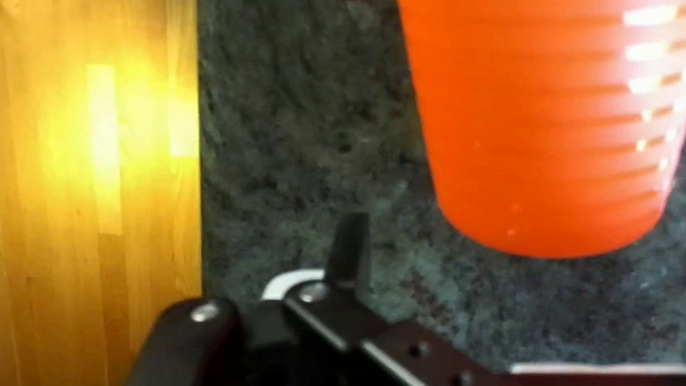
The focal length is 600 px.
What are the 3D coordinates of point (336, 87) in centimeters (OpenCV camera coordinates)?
(-0.2, -3.2, 18.2)

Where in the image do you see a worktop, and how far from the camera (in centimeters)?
[299, 92], 18.5 centimeters

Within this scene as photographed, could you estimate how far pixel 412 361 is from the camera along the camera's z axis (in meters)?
0.089

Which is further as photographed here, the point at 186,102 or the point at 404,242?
the point at 186,102

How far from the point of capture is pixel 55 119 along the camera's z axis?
1.235 metres

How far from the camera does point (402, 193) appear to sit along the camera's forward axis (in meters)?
0.190

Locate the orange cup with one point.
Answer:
[554,99]

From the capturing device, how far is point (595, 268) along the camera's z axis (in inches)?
7.36

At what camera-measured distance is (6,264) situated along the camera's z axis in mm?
1369

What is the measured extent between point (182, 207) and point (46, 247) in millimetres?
312

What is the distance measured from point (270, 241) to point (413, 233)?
47mm

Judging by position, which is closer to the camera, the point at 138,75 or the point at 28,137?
the point at 138,75

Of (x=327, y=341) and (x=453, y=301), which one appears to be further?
(x=453, y=301)

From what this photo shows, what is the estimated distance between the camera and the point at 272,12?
0.586ft

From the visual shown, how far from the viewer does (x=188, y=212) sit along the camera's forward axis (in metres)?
1.264

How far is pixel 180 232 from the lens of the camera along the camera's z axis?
1281mm

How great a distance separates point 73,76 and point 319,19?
1149 mm

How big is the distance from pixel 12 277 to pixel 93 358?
0.244 meters

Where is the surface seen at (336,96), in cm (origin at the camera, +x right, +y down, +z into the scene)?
(-0.2, -3.0, 18.3)
